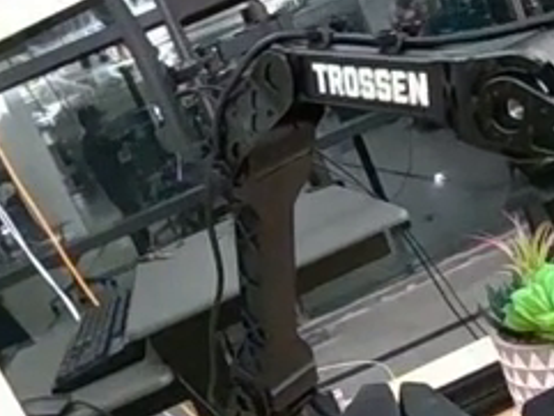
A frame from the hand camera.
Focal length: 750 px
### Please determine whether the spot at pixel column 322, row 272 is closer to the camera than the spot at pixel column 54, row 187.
yes

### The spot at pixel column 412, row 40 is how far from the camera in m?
0.49 metres

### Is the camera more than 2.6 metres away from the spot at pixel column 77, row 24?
yes

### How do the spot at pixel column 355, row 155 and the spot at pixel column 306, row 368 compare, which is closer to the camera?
the spot at pixel column 306, row 368

